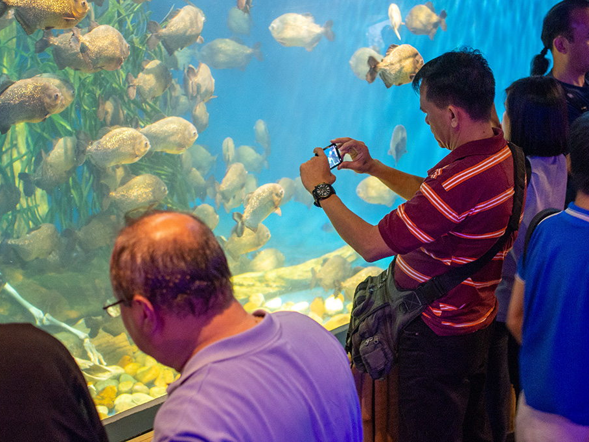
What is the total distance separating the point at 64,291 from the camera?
21.6 ft

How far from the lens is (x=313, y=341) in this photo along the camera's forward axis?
94 centimetres

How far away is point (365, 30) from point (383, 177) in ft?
103

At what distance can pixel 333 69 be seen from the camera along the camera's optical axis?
41.6 meters

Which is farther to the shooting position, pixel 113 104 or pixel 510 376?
pixel 113 104

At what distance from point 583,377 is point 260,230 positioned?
560 centimetres

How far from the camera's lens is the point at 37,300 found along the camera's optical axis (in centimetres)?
633

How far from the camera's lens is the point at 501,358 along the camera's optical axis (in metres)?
2.28

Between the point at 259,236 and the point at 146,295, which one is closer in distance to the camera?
the point at 146,295

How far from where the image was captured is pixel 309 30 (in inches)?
397

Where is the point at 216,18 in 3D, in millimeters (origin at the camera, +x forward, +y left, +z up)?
(36918, 6247, 16097)

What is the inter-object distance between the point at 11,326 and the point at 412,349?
57.2 inches

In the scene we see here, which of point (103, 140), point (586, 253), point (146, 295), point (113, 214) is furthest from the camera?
point (113, 214)

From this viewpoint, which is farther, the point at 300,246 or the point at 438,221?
the point at 300,246

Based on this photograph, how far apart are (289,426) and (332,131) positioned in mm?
41917

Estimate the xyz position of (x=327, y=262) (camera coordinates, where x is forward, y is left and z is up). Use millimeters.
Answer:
(7325, -512, -643)

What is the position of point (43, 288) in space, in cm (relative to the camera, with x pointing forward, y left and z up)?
(650, 356, -95)

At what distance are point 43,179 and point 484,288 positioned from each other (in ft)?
19.3

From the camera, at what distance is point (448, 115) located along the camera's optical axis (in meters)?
1.86

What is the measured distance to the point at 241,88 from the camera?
5387 centimetres

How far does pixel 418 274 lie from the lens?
1900 millimetres

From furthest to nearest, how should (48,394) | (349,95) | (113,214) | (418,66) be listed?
(349,95) → (113,214) → (418,66) → (48,394)

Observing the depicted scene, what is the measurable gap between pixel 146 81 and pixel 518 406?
5610mm
